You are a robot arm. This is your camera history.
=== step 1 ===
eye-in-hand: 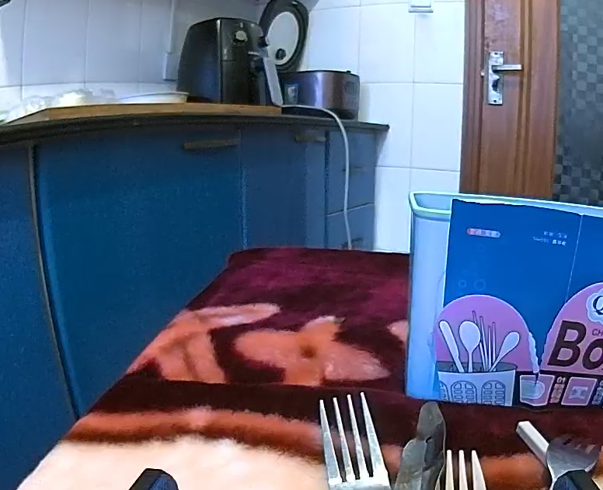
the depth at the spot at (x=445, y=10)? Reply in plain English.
The spot at (x=445, y=10) is at a depth of 1421mm.
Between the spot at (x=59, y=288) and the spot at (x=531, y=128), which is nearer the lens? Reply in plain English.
For the spot at (x=531, y=128) versus the spot at (x=59, y=288), closer to the camera is the spot at (x=59, y=288).
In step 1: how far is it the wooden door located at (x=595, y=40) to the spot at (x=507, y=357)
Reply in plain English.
The Euclidean distance from the wooden door located at (x=595, y=40) to the spot at (x=507, y=357) measures 1443mm.
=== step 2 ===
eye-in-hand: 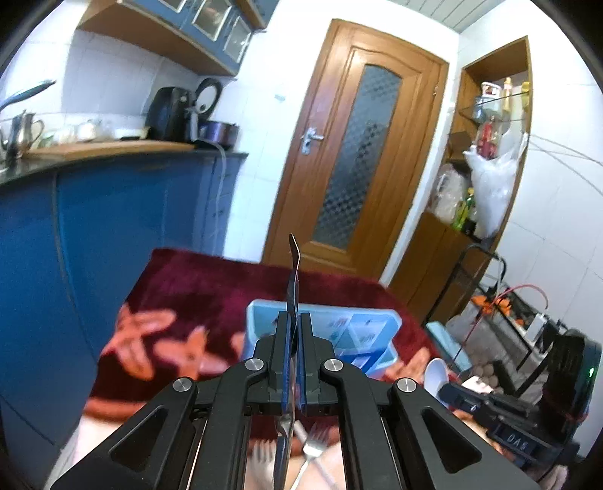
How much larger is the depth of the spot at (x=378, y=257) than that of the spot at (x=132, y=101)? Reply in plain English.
Seen from the camera, the spot at (x=378, y=257) lies further off than the spot at (x=132, y=101) by about 794mm.
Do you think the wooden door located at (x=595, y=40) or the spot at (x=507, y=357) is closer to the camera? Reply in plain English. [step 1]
Depth-wise, of the wooden door located at (x=595, y=40) and the spot at (x=507, y=357), the nearer is the spot at (x=507, y=357).
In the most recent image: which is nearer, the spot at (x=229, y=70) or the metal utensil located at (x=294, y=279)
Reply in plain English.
Of the two, the spot at (x=229, y=70) and the metal utensil located at (x=294, y=279), the one nearest the camera is the metal utensil located at (x=294, y=279).
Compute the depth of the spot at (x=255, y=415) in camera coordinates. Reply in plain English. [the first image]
The depth of the spot at (x=255, y=415) is 237mm.
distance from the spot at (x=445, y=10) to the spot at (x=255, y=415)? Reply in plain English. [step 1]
A string stretched from the spot at (x=445, y=10) to the spot at (x=255, y=415) would measure 1554mm.
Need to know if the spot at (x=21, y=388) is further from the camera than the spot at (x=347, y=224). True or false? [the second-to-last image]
False.
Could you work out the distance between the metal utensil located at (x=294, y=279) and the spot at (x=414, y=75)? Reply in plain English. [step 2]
Going straight from the metal utensil located at (x=294, y=279) to the spot at (x=414, y=75) covers 1682mm.
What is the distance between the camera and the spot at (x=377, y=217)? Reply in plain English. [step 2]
Looking through the camera, the spot at (x=377, y=217) is about 1454mm away.
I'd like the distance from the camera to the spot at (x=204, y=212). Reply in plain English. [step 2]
The camera sees the spot at (x=204, y=212) at a depth of 1145mm.
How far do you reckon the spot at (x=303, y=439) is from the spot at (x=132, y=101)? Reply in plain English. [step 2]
The segment joining the spot at (x=303, y=439) and the spot at (x=132, y=101) has a length of 1421mm.
